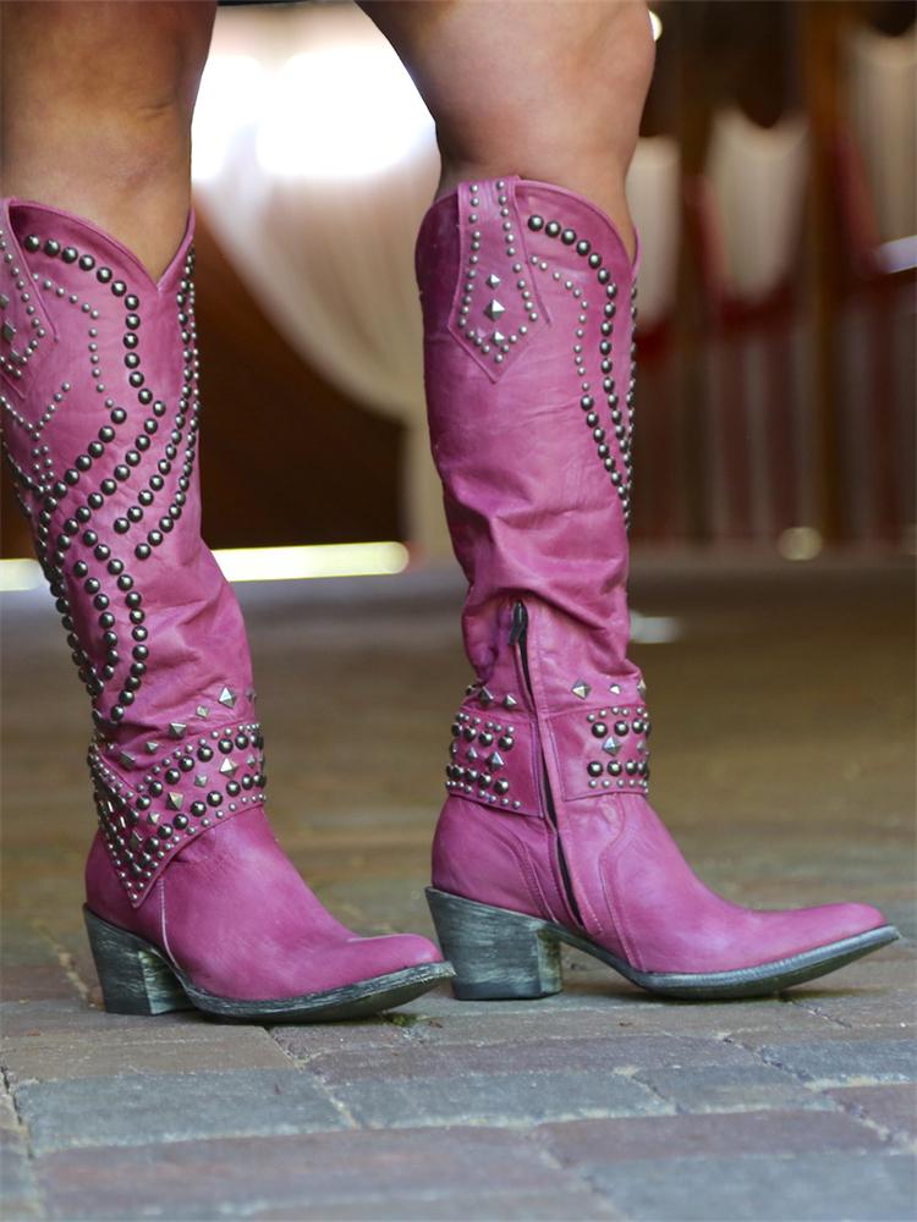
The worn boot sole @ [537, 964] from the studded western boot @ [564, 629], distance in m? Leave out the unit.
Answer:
0.21
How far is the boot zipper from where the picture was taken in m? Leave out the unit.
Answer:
1.75
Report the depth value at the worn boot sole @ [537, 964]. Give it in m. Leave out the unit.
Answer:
1.76
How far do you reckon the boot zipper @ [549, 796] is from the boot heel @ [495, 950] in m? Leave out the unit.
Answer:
0.10
